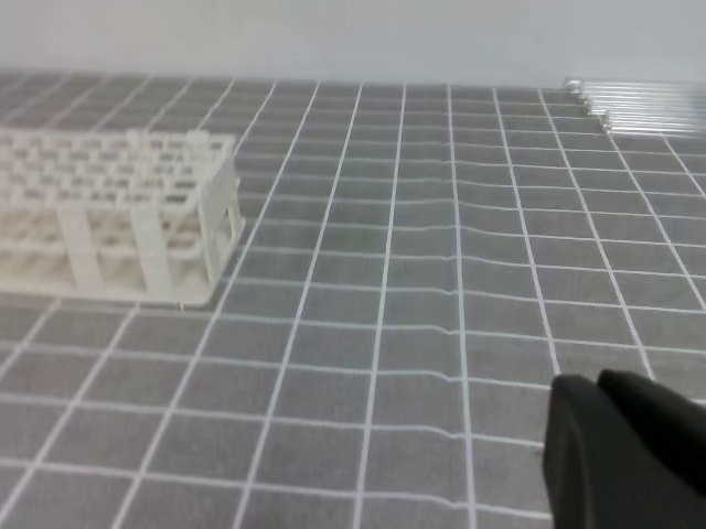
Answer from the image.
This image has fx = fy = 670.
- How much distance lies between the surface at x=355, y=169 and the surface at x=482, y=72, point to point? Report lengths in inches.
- Roughly 9.7 in.
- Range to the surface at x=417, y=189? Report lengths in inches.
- Depth: 20.3 in.
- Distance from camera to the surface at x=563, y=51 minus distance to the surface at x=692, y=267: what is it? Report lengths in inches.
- It's 10.3 in farther away.
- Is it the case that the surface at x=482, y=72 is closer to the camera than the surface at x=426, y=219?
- No.
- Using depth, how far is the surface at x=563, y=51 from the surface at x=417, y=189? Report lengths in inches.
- About 11.3 in, straight-line.
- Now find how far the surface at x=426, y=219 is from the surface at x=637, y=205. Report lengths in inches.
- The distance is about 6.1 in.
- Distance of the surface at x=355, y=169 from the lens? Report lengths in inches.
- Roughly 21.5 in.
